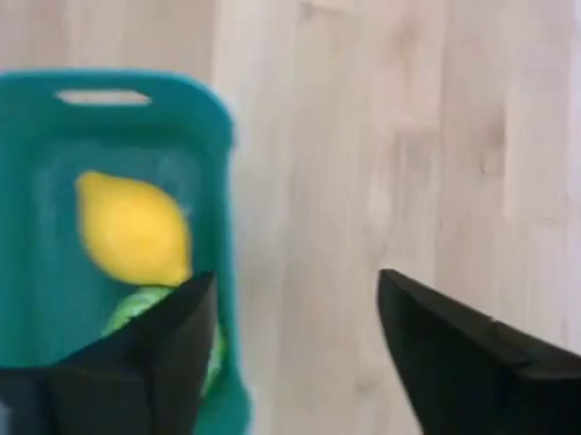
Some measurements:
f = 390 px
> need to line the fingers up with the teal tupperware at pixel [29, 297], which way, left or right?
Going by the photo, left.
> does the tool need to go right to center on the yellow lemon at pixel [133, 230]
no
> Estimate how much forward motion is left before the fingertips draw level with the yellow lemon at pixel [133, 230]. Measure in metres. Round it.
0.05 metres ahead.
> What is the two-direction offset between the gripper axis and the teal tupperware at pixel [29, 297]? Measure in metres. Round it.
Shift 0.12 metres left and 0.05 metres down.
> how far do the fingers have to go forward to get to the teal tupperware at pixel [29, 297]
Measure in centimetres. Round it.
7 centimetres forward.
